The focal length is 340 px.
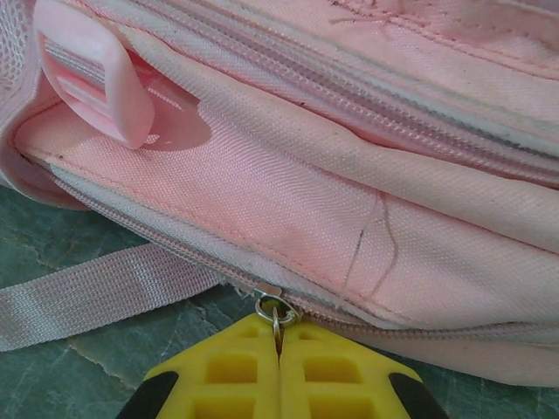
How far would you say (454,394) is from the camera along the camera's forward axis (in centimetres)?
12.9

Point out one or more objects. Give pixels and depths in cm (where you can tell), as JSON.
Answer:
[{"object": "pink plastic buckle", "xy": [92, 74], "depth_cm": 7.9}, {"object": "pink webbing strap", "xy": [96, 297], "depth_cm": 12.9}, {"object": "small metal zip ring", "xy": [276, 312]}]

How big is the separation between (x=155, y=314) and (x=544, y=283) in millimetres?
130

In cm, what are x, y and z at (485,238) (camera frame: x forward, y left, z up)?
(7.1, -4.2, -0.7)

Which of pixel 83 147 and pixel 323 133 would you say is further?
pixel 83 147

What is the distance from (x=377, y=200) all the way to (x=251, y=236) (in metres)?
0.030

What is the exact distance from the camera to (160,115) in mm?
89

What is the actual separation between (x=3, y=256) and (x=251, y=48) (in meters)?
0.152

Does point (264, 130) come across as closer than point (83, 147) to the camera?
Yes

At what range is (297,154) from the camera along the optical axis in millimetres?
74

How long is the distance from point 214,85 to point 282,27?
19 millimetres

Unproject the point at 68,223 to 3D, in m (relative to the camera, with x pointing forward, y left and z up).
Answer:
(0.164, 0.104, -0.008)

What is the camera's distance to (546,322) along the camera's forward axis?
73 mm

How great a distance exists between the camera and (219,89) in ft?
0.242

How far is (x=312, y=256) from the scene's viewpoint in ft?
0.257

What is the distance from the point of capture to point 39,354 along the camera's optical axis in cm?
12.6

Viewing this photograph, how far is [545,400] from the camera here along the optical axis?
0.130 metres

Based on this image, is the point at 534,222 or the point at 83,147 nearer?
the point at 534,222
